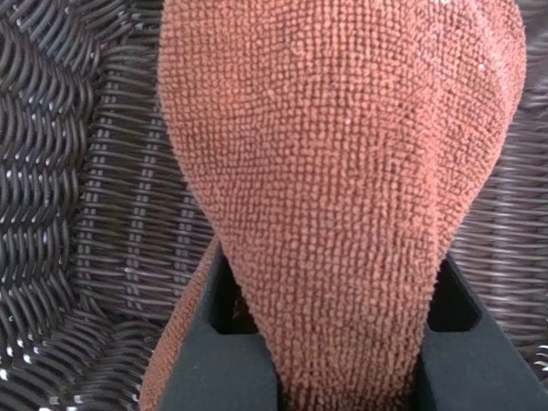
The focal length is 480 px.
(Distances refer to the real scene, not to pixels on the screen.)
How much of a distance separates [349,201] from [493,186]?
19.4 cm

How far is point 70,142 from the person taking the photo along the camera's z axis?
0.202 metres

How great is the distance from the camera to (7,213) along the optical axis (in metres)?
0.166

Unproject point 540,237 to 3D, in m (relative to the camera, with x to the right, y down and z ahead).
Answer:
(0.132, 0.016, 0.235)

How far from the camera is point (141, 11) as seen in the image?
21.1 cm

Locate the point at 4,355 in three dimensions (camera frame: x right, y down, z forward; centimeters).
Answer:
(-8.9, 4.9, 15.9)

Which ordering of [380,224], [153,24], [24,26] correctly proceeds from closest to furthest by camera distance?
[380,224]
[24,26]
[153,24]

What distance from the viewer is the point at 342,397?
2.86 inches

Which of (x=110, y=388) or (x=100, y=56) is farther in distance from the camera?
(x=100, y=56)

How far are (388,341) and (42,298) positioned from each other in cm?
15.8

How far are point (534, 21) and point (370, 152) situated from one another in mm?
162

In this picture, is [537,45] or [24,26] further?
[537,45]

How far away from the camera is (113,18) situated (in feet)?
0.684

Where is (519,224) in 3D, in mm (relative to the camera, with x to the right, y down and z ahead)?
(121, 10, 234)

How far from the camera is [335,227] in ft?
0.223

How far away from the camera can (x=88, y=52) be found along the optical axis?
20.7 centimetres

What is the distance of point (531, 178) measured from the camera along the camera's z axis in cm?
23.7

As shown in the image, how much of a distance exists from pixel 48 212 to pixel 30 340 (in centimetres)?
5.0

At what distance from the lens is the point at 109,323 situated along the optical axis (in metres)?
0.207

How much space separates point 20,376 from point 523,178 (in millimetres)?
233

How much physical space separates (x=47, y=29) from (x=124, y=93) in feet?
0.152

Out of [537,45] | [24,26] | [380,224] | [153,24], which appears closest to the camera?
[380,224]

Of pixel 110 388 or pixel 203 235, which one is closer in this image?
pixel 110 388
